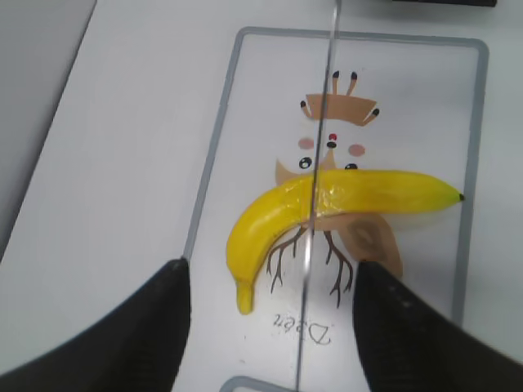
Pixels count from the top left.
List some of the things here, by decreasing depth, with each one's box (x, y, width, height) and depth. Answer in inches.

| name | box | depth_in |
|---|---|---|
| white cutting board | [174, 34, 306, 358] | 13.3 |
| yellow banana | [226, 170, 238, 144] | 12.0 |

